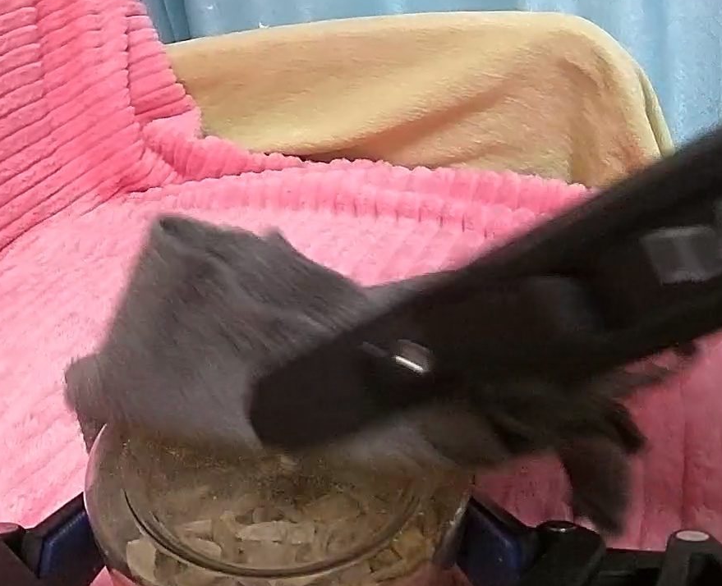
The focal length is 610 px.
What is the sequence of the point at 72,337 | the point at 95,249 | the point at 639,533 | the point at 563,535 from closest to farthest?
1. the point at 563,535
2. the point at 639,533
3. the point at 72,337
4. the point at 95,249

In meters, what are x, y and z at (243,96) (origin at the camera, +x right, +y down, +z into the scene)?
(-0.116, -0.204, 0.621)

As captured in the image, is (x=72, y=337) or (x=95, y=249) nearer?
(x=72, y=337)

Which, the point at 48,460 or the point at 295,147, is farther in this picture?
the point at 295,147

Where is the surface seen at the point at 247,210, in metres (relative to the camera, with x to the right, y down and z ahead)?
(-0.099, -0.074, 0.551)

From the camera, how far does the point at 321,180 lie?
0.557 m

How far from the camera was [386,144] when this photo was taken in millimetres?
613

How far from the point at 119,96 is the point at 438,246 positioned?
0.368 m

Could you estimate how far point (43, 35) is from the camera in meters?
0.531

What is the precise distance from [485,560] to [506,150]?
51.8cm

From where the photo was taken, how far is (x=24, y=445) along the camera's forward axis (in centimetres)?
27.3

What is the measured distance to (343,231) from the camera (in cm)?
48.6

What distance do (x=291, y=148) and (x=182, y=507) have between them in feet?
1.809

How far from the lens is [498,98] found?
0.561 metres

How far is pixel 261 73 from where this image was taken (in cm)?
60.6

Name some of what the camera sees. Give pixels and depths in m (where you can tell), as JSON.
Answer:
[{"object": "clear plastic container", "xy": [275, 542]}, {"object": "yellow cloth", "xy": [415, 81], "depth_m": 0.576}, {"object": "grey cloth", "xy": [201, 335]}]

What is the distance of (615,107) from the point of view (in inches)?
20.23

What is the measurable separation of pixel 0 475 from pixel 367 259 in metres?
0.269
